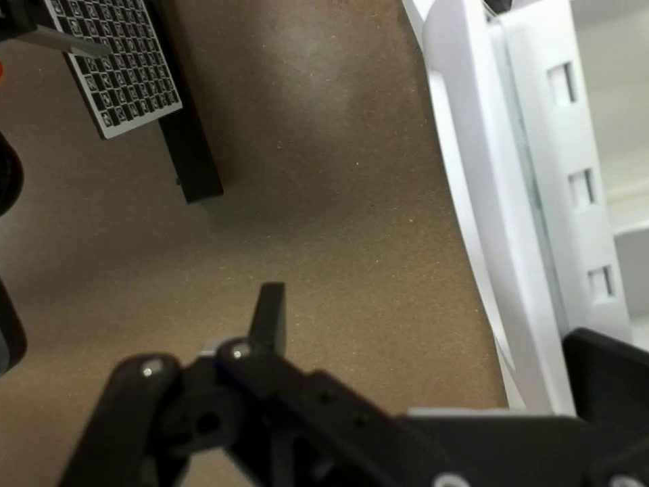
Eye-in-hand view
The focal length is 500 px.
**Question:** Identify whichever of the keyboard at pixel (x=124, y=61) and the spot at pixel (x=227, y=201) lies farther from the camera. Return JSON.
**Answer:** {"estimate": "spot at pixel (x=227, y=201)"}

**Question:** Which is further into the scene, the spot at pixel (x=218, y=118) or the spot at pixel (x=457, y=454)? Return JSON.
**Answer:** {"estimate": "spot at pixel (x=218, y=118)"}

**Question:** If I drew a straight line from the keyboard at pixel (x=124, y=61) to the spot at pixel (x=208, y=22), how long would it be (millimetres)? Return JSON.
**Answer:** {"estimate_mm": 281}

